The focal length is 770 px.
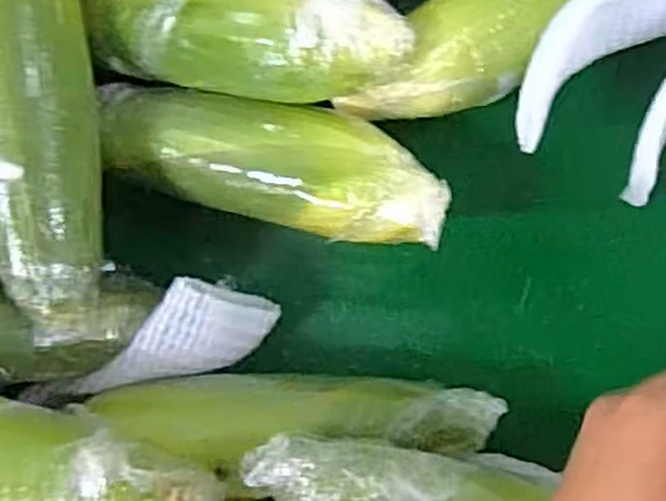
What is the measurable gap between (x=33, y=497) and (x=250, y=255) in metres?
0.160

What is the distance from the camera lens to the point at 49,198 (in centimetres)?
40.3

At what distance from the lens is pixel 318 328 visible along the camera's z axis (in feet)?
1.560

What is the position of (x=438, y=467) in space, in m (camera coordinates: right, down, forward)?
(0.054, 0.105, 0.385)

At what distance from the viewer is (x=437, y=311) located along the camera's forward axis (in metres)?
0.467

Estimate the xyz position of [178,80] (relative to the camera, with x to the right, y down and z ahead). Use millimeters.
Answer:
(-78, -92, 430)

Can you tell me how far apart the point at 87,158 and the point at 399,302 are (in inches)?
7.30

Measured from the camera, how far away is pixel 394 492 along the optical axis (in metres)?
0.370

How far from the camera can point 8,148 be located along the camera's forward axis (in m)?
0.398

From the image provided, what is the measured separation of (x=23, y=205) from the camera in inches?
15.61

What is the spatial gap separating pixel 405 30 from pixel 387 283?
156mm

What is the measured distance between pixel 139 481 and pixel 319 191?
0.498 feet

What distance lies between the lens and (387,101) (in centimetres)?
42.1

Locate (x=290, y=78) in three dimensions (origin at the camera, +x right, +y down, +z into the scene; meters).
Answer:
(-0.019, -0.087, 0.396)

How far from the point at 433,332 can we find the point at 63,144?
22.2 centimetres

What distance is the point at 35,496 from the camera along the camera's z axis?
1.226 ft

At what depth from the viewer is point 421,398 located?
41.7 centimetres

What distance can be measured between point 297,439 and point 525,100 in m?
0.195
